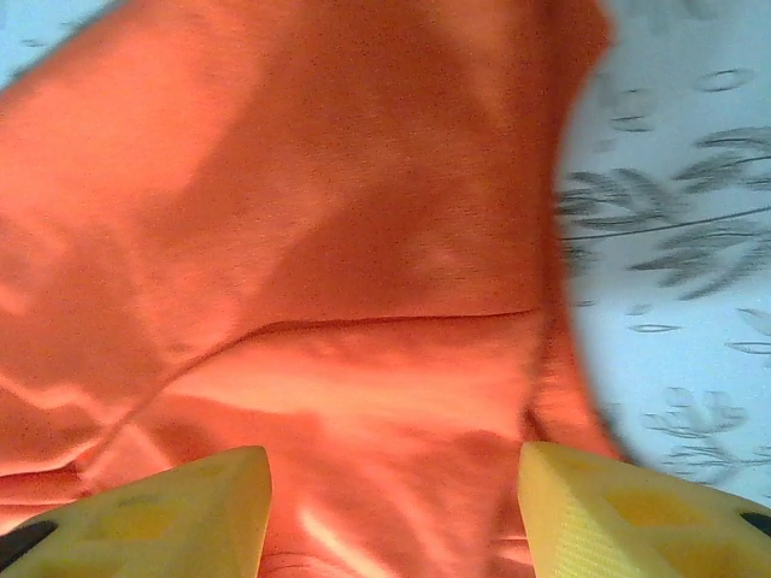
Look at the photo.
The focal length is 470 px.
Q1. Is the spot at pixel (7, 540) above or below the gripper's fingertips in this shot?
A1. Below

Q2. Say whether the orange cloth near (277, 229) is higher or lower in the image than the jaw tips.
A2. Higher

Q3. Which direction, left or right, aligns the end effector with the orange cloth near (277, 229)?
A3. Left

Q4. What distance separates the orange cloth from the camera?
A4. About 5.2 inches

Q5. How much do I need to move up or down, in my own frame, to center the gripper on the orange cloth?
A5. 1.2 inches up

